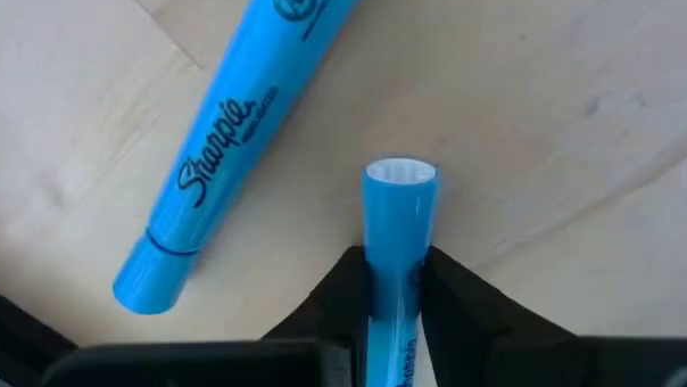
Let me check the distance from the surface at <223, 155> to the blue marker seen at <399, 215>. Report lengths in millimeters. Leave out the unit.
38
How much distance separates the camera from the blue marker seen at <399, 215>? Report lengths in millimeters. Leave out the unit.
79
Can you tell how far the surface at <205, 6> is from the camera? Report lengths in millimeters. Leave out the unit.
74
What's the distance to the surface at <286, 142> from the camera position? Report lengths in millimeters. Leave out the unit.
86
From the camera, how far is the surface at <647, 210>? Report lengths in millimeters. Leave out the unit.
87
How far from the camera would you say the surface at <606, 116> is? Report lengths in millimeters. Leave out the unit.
77
